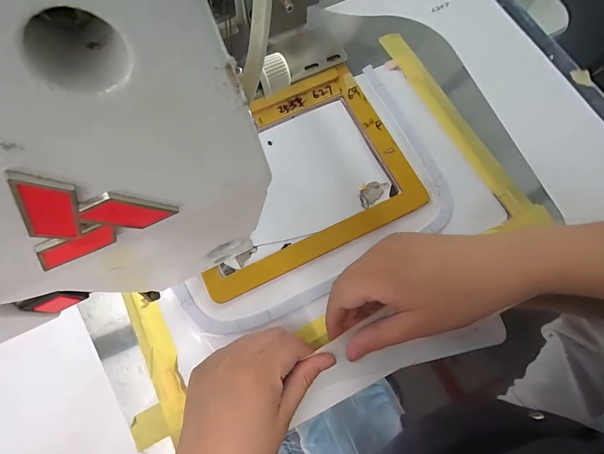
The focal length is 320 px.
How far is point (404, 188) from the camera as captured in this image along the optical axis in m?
0.304

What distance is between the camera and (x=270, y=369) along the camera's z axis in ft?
0.661

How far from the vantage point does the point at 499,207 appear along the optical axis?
30.0 centimetres

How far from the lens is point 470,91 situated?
344 millimetres

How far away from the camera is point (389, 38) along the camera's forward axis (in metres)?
0.353

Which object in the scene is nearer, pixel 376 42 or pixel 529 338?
pixel 376 42

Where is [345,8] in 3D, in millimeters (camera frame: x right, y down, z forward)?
(50, -249, 368)

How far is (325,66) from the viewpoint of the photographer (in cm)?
33.1

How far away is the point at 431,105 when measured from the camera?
332mm

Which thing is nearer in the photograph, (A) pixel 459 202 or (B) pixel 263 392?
(B) pixel 263 392

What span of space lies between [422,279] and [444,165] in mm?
153

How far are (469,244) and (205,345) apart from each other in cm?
21.5

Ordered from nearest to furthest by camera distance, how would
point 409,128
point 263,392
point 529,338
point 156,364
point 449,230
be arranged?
point 263,392 → point 156,364 → point 449,230 → point 409,128 → point 529,338

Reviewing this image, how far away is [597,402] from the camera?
29.3cm

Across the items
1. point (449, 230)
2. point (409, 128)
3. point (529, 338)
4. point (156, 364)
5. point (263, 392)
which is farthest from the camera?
point (529, 338)

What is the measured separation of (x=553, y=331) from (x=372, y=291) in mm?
266

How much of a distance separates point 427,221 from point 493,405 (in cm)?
19.9

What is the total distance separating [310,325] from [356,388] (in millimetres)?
60

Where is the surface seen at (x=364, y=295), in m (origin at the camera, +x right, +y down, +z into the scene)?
(0.042, 0.046, 0.215)

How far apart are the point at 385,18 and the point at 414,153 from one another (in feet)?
0.563

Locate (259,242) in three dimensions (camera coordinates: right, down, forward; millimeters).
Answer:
(-39, 14, 289)

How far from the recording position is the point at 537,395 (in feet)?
1.140
